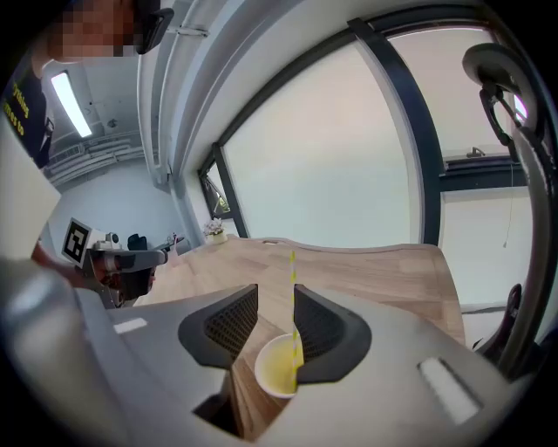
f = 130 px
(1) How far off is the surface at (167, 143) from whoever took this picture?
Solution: The estimated depth of the surface at (167, 143) from the camera is 115.9 centimetres.
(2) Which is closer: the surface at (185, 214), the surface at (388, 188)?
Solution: Weighing the surface at (185, 214) against the surface at (388, 188) for camera distance, the nearer is the surface at (388, 188).
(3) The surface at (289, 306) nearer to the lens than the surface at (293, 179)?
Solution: Yep
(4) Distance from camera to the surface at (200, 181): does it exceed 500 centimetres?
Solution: Nope
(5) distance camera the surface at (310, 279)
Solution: The surface at (310, 279) has a depth from the camera of 33.4 centimetres.
